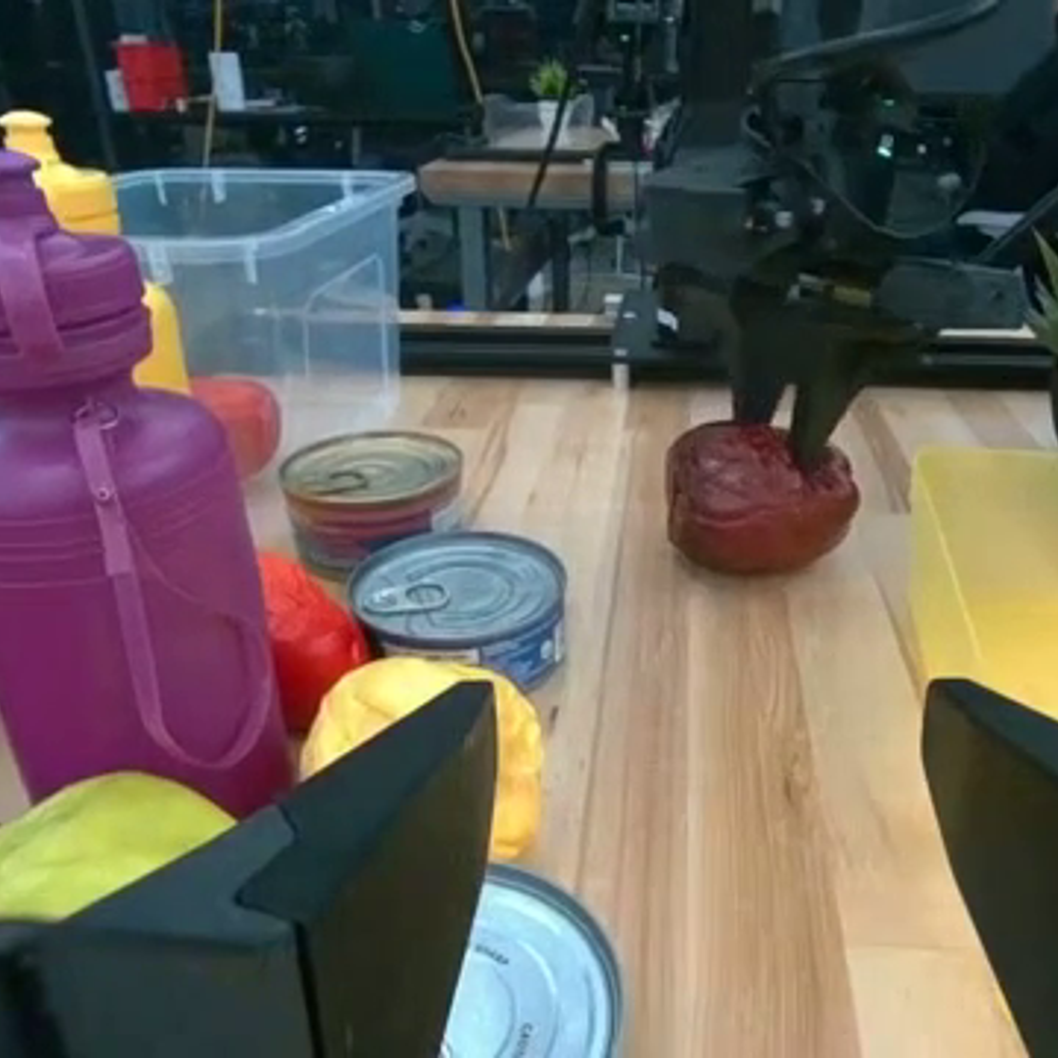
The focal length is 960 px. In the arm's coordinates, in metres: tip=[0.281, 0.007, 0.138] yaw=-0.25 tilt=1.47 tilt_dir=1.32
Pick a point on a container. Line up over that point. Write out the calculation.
Container: pixel (454, 598)
Spot straight below the gripper: below the picture
Offset right in the picture ≈ -0.085 m
Offset up in the picture ≈ 0.234 m
Picture right, in the arm's axes = (cos(yaw), sin(yaw)) = (cos(-0.25), sin(-0.25)) = (0.969, -0.247)
Picture up, in the arm's axes = (-sin(yaw), cos(yaw)) = (0.247, 0.969)
Move = offset right × picture right + offset up × picture up = -0.085 × (0.969, -0.247) + 0.234 × (0.247, 0.969) = (-0.025, 0.248) m
Goal = tip + move = (0.281, 0.007) + (-0.025, 0.248) = (0.256, 0.255) m
Length of the move = √((-0.025)² + 0.248²) = 0.249 m
Lined up to begin with (within 0.02 m)? 0.249 ≥ 0.02, so no
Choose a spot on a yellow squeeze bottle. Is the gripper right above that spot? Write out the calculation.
Yellow squeeze bottle: pixel (77, 189)
Spot straight below the gripper: below the picture
Offset right in the picture ≈ -0.214 m
Offset up in the picture ≈ 0.268 m
Picture right, in the arm's axes = (cos(yaw), sin(yaw)) = (cos(-0.25), sin(-0.25)) = (0.969, -0.247)
Picture up, in the arm's axes = (-sin(yaw), cos(yaw)) = (0.247, 0.969)
Move = offset right × picture right + offset up × picture up = -0.214 × (0.969, -0.247) + 0.268 × (0.247, 0.969) = (-0.141, 0.313) m
Goal = tip + move = (0.281, 0.007) + (-0.141, 0.313) = (0.140, 0.320) m
Length of the move = √((-0.141)² + 0.313²) = 0.343 m
Lined up (within 0.02 m)? 0.343 ≥ 0.02, so no
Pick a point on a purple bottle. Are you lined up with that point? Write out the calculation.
Purple bottle: pixel (77, 489)
Spot straight below the gripper: below the picture
Offset right in the picture ≈ -0.138 m
Offset up in the picture ≈ 0.106 m
Picture right, in the arm's axes = (cos(yaw), sin(yaw)) = (cos(-0.25), sin(-0.25)) = (0.969, -0.247)
Picture up, in the arm's axes = (-sin(yaw), cos(yaw)) = (0.247, 0.969)
Move = offset right × picture right + offset up × picture up = -0.138 × (0.969, -0.247) + 0.106 × (0.247, 0.969) = (-0.108, 0.137) m
Goal = tip + move = (0.281, 0.007) + (-0.108, 0.137) = (0.173, 0.144) m
Length of the move = √((-0.108)² + 0.137²) = 0.174 m
Lined up (within 0.02 m)? 0.174 ≥ 0.02, so no
